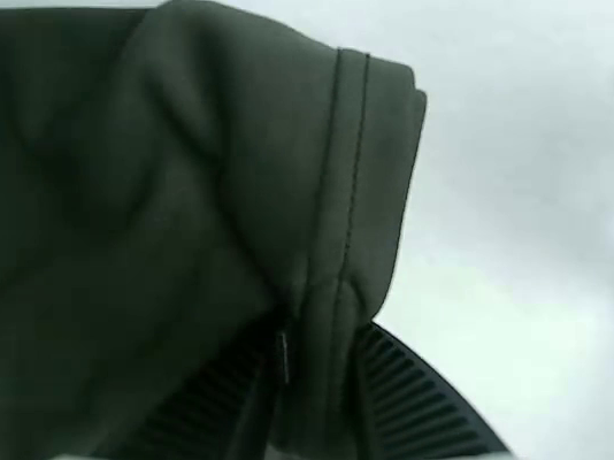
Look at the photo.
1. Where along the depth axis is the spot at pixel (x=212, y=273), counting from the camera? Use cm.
Estimated at 14.8 cm.
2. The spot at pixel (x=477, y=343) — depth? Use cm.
17.8 cm or so.
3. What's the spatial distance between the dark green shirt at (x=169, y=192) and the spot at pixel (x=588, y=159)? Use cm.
roughly 12.9 cm
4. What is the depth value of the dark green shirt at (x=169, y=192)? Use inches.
Roughly 5.7 in.
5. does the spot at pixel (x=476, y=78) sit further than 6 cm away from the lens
Yes
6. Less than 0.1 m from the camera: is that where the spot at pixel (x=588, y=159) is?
No
